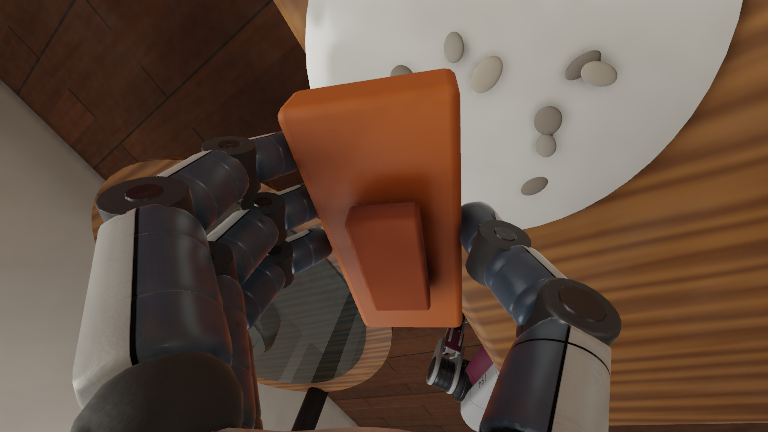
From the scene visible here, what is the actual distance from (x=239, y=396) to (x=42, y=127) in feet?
6.78

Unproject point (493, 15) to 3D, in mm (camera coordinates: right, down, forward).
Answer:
(66, -121, 181)

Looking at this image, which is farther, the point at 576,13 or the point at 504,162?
the point at 504,162

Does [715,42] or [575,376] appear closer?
[575,376]

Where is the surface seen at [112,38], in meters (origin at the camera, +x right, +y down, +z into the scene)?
(-0.983, -0.643, 1.084)

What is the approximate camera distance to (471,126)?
8.58 inches

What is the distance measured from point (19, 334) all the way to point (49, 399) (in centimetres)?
26.7

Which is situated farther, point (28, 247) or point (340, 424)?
point (340, 424)

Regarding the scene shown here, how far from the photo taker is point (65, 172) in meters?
1.38

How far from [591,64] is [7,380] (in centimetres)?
182.6

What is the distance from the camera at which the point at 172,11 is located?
0.99 meters

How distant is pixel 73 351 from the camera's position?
47.83 inches

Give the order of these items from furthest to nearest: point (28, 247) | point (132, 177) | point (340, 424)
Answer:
point (340, 424) > point (28, 247) > point (132, 177)

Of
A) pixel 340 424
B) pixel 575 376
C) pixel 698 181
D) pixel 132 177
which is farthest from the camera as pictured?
pixel 340 424

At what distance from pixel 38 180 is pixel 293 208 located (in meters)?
1.88

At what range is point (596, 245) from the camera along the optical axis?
0.846 feet

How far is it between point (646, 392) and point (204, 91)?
1.41 m

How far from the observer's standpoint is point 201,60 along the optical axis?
1.06 metres

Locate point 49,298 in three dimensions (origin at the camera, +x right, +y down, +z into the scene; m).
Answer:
(-1.348, 0.332, 1.207)

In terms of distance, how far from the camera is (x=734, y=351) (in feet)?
0.94

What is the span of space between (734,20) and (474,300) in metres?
0.27

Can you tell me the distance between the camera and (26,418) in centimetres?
106.5

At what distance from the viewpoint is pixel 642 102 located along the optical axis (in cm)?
18.8
